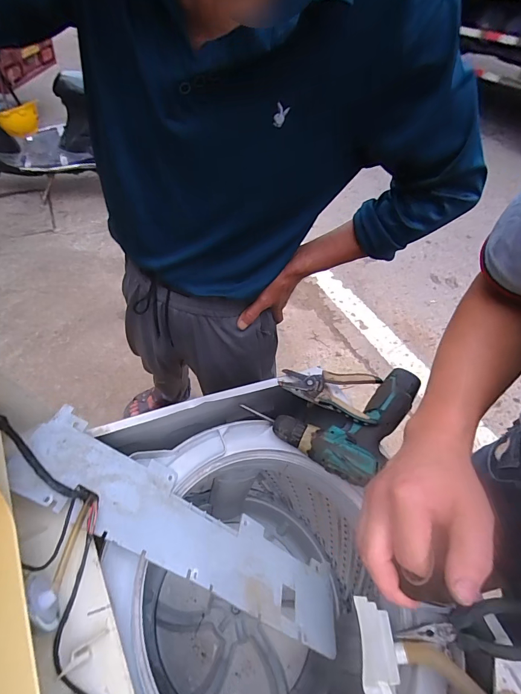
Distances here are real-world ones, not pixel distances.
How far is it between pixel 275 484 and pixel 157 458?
0.445 meters

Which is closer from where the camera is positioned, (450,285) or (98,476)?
(98,476)

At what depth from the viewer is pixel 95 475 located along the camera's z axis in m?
0.449

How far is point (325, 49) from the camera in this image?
31.7cm

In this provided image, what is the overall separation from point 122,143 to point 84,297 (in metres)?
1.555

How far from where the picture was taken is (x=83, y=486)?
43.3cm

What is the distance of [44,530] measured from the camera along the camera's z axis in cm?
41.1

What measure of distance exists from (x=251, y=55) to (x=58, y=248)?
212.4 centimetres

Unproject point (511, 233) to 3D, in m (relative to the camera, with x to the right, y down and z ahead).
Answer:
(0.220, -0.100, 0.322)

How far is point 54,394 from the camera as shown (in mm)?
1379

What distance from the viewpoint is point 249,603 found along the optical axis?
476 mm

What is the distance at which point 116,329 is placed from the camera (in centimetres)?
168.1

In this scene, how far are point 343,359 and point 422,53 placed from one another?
1476 mm

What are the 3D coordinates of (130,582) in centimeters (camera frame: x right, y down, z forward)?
(-16.3, 29.3, 44.7)

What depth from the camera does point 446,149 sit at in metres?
0.402

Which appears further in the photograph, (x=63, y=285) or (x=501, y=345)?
(x=63, y=285)

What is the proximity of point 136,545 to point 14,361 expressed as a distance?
4.486 ft

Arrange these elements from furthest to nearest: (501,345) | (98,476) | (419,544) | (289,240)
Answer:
(289,240) > (98,476) > (501,345) > (419,544)

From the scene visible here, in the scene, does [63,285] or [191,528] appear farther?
[63,285]

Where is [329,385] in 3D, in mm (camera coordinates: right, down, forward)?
(115, 65, 614)

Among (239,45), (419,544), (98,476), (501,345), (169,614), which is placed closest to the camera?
(419,544)

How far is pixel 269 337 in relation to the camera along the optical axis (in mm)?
618

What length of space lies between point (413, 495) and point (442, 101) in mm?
377
